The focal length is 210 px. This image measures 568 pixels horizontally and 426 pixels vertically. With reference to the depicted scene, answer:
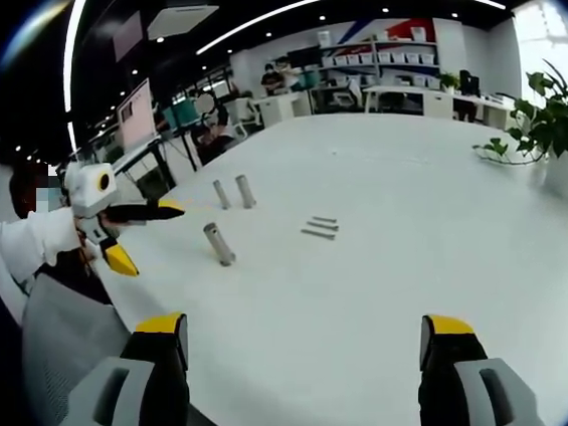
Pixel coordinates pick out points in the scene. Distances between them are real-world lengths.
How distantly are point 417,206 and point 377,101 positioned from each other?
4042 mm

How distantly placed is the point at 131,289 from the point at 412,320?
42.9 cm

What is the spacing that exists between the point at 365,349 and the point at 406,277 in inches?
3.84

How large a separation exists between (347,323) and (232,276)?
0.533ft

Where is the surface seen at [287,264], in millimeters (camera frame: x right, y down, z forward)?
(4, 68, 273)

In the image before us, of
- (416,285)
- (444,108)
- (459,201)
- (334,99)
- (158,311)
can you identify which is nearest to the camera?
(416,285)

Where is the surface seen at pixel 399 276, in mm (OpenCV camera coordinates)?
(133, 73, 211)

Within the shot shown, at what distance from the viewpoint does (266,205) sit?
40.7cm

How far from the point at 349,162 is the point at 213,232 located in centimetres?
36.0

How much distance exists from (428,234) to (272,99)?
341.2 cm

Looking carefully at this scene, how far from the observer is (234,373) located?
0.164m

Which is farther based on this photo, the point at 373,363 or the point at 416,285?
the point at 416,285

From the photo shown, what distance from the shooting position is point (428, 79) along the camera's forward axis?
3173mm

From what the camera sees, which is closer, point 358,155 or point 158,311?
point 158,311

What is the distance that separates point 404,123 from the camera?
71.7 centimetres

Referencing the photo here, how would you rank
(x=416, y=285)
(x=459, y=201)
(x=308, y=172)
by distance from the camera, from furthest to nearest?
(x=308, y=172), (x=459, y=201), (x=416, y=285)

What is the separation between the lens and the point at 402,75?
347.5cm

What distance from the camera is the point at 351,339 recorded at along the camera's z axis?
171 mm

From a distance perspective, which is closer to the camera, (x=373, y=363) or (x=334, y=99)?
(x=373, y=363)

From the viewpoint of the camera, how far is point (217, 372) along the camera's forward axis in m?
0.166

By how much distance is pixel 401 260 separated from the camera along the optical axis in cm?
22.9

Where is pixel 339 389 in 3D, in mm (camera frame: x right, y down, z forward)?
(46, 152, 132)

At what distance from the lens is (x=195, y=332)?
0.697 feet
